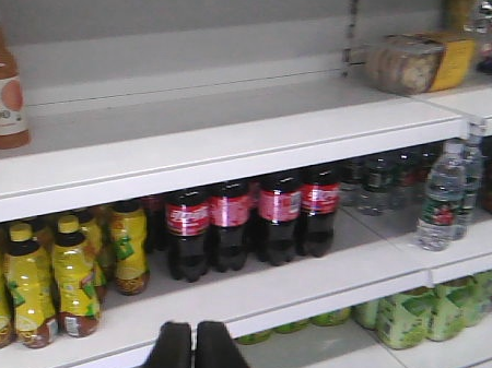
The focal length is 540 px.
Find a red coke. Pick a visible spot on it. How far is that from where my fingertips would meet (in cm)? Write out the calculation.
Where the fingertips would meet: at (192, 359), depth ≈ 12.0 cm
Red coke: at (319, 178), depth ≈ 99.5 cm
Ahead = object depth - fingertip depth = 99.5 - 12.0 = 87.5 cm
Right of the fingertips ≈ 23.6 cm
Down from the fingertips ≈ -11.6 cm
Distance = √(ahead² + right² + down²) = √(87.5² + 23.6² + (-11.6)²) = 91.4 cm
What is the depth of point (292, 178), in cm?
98.3
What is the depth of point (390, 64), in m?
1.016
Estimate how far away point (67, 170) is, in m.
0.742
